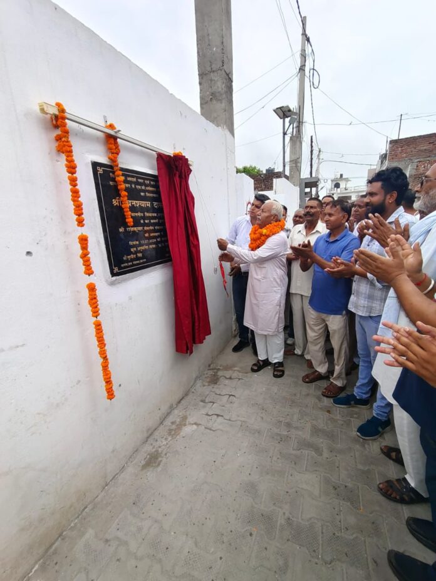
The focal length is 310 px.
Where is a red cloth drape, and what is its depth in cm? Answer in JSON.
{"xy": [183, 253], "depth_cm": 209.8}
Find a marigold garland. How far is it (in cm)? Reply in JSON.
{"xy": [82, 242], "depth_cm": 143.7}
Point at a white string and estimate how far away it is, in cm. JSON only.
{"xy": [210, 217], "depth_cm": 277.6}
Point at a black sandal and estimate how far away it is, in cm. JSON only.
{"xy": [402, 492], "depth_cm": 158.8}
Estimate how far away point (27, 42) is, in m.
1.25
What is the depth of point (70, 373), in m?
1.48
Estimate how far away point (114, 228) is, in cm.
166.3
